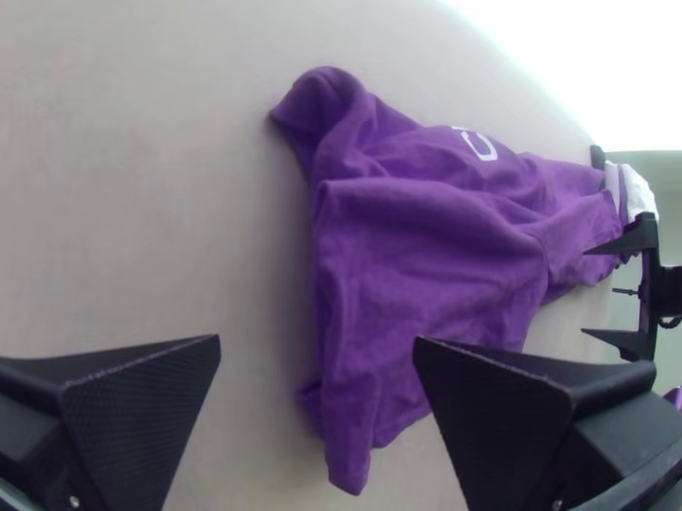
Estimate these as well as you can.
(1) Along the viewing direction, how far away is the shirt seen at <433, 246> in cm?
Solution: It's 15.8 centimetres away.
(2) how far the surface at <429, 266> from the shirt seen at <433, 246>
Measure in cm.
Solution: roughly 1.0 centimetres
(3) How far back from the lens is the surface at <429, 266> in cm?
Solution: About 15.7 centimetres from the camera.
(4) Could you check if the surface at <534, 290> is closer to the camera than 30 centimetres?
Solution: yes
